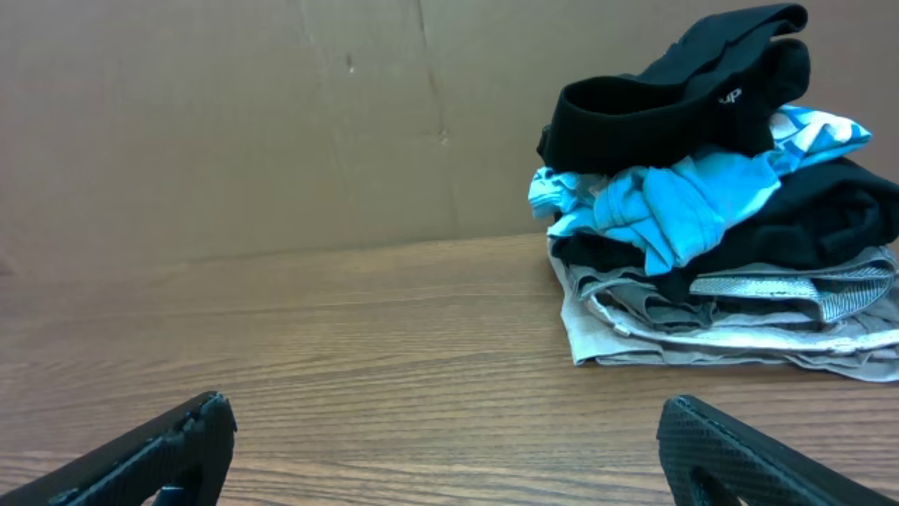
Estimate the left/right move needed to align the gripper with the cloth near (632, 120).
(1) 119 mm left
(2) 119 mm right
2
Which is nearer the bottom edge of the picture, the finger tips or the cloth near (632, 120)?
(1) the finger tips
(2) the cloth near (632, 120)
1
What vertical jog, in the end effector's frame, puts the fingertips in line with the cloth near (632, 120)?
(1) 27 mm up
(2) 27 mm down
1
